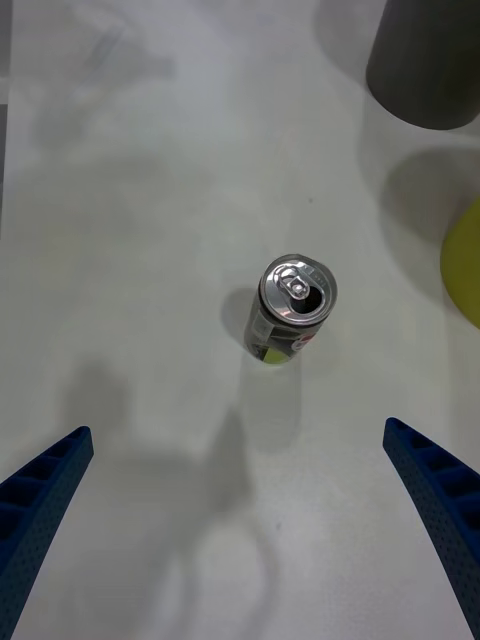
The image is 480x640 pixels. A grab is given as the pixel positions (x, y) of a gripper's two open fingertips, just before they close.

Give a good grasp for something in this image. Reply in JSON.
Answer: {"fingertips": [[245, 282], [334, 331]]}

